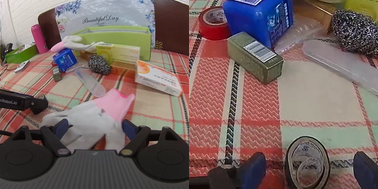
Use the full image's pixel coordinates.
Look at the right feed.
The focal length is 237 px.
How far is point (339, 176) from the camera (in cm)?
17.1
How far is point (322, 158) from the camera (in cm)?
15.5
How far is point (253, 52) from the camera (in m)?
0.21
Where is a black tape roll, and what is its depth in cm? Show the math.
Position in the image: (307, 176)
Opposite edges: (284, 169), (330, 169)
Size in the image = 330 - 284 = 46 px
Physical size ~ 3.1 cm
Distance = focal length * physical size / size in the image = 237 * 3.1 / 46 = 16.0 cm
